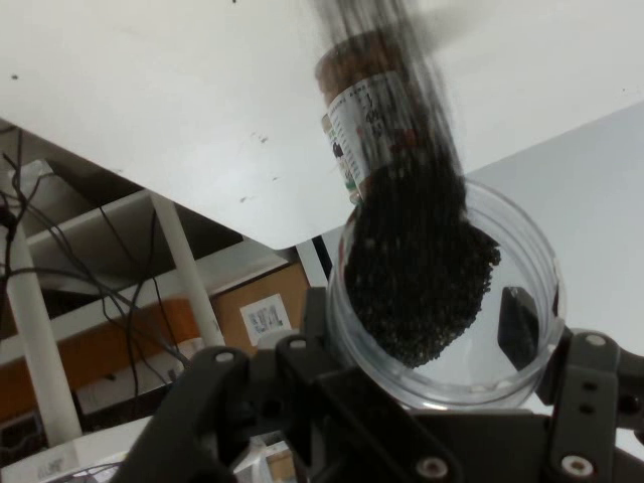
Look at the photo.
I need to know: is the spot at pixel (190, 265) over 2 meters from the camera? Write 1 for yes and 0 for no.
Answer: 0
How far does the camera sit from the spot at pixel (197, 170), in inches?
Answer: 20.0 inches
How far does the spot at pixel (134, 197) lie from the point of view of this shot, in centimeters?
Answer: 130.9 centimeters
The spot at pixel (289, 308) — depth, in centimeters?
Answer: 137.8 centimeters
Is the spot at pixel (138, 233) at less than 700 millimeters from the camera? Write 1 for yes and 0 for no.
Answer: 0
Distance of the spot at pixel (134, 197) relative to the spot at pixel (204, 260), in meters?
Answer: 0.208 meters
